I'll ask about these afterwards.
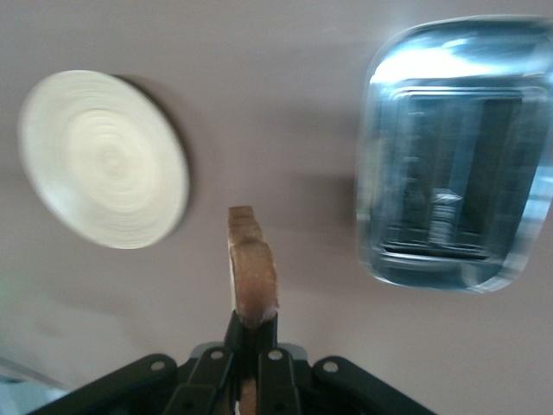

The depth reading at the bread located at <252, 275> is 5.5 in.
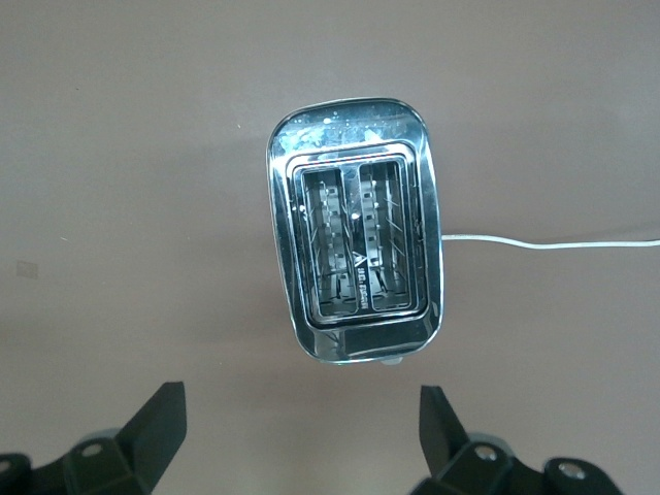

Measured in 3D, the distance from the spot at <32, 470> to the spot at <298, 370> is 19.6 in.
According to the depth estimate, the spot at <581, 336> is 23.0 in from the camera.
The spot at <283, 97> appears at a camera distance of 20.5 in.
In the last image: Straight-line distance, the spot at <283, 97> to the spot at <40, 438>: 24.7 in.
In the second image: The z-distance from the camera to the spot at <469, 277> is 22.3 in.
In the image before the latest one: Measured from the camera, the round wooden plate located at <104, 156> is 22.8 in away.
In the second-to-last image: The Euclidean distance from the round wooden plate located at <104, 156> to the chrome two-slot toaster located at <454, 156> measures 21.3 in.
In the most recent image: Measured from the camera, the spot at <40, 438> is 23.9 in away.
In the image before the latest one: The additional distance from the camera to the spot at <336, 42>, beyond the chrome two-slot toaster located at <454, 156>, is 5.5 in.
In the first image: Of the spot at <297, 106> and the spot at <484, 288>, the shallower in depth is the spot at <484, 288>.
